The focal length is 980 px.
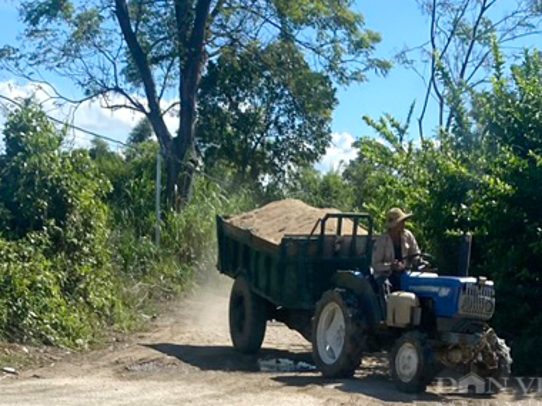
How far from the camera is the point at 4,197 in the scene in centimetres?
1610

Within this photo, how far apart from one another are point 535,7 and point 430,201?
69.2 feet

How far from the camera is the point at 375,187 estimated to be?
64.0 ft

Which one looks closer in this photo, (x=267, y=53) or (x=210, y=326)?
(x=210, y=326)

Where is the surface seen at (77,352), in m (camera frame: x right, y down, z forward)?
(-2.81, 2.18, 14.41)

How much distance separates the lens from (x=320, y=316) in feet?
40.8

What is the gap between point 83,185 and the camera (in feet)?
56.0

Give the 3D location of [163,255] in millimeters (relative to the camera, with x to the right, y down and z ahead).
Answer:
(-2343, 1149, 21459)

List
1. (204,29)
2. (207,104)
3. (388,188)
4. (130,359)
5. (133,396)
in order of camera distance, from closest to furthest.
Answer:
1. (133,396)
2. (130,359)
3. (388,188)
4. (204,29)
5. (207,104)

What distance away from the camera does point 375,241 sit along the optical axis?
1301 centimetres

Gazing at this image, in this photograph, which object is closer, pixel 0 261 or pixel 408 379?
pixel 408 379

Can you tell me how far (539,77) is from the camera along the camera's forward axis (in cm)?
1478

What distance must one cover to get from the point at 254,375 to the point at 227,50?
15542 millimetres

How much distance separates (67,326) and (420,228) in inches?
225

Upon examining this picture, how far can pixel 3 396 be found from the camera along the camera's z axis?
417 inches

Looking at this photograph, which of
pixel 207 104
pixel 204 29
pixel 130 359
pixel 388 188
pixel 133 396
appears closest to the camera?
pixel 133 396

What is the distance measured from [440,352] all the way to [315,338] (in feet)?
6.35

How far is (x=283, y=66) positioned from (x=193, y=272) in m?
7.68

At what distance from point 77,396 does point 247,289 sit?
14.0ft

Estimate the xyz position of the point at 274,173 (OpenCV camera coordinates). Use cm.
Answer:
(11, -94, 3079)

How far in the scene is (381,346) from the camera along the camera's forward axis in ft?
40.1

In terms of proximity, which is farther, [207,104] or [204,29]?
[207,104]

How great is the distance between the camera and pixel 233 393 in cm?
1104
